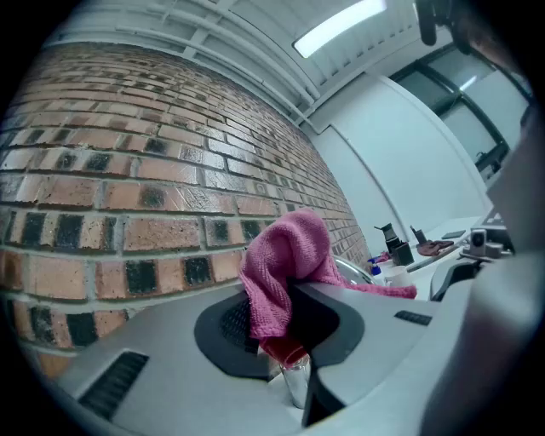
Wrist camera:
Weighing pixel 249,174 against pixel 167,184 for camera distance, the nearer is pixel 167,184.
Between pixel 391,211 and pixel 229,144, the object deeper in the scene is pixel 391,211.
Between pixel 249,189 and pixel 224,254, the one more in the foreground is pixel 224,254.
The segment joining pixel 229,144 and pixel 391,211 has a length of 56.3 in.
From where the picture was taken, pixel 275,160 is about 20.0 in away.
